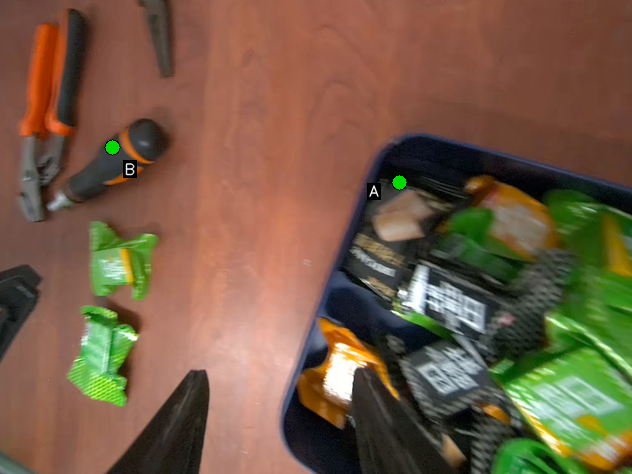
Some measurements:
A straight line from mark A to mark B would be 22.7 cm long.
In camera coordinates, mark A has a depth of 18.3 cm.
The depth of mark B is 20.9 cm.
